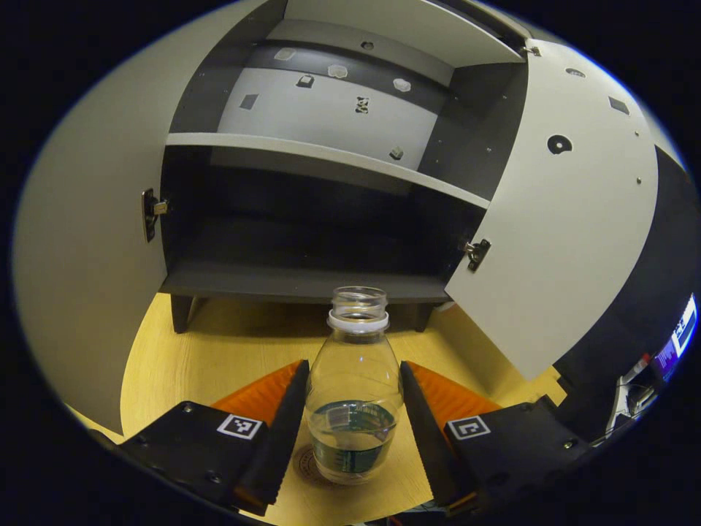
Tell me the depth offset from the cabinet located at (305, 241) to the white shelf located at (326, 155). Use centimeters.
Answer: -19.8 cm.
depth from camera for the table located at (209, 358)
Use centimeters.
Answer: 26.6 cm.
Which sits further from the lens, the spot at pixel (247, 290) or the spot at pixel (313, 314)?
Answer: The spot at pixel (313, 314).
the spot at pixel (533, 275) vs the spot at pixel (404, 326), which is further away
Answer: The spot at pixel (404, 326).
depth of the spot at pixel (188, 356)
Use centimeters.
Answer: 25.4 cm.
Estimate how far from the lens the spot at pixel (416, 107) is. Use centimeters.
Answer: 41.0 cm.
